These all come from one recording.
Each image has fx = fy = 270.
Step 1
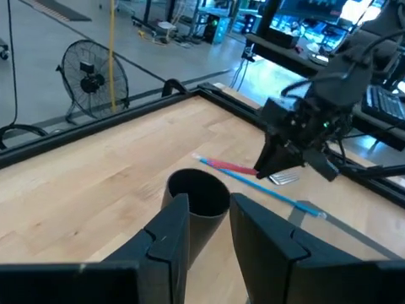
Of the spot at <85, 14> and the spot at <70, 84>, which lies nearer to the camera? the spot at <70, 84>
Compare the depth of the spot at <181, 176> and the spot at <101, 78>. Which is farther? the spot at <101, 78>
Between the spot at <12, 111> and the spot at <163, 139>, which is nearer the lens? the spot at <163, 139>
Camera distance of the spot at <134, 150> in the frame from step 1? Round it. 54 centimetres
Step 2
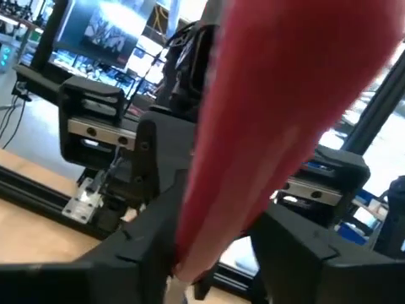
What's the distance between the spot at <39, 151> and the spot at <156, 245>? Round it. 298 centimetres
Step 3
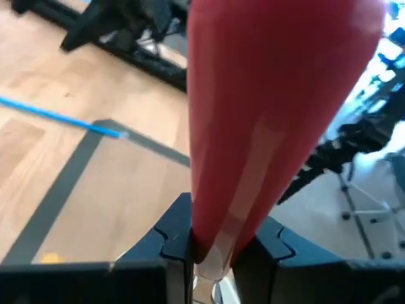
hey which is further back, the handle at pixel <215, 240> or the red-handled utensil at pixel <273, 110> the handle
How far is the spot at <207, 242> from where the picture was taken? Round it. 7 centimetres
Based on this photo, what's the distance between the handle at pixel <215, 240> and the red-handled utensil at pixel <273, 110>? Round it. 4 centimetres
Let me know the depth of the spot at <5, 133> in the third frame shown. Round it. 34 centimetres
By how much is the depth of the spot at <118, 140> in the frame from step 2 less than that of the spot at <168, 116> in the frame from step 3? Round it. 38 centimetres
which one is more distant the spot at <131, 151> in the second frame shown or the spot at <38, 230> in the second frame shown the spot at <38, 230> in the second frame shown
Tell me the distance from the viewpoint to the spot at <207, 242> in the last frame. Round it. 7 centimetres
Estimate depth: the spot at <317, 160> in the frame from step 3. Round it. 74 centimetres
